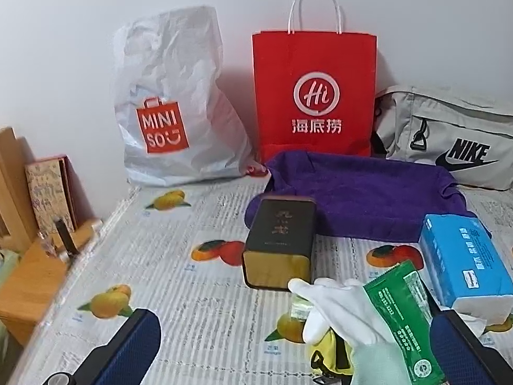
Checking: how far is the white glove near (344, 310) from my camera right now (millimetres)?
295 mm

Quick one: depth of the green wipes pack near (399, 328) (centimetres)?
28.4 cm

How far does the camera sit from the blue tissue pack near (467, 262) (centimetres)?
34.3 cm

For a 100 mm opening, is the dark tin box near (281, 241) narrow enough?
Yep

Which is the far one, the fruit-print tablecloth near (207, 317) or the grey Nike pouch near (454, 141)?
The grey Nike pouch

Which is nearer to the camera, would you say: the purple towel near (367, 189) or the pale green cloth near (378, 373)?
The pale green cloth

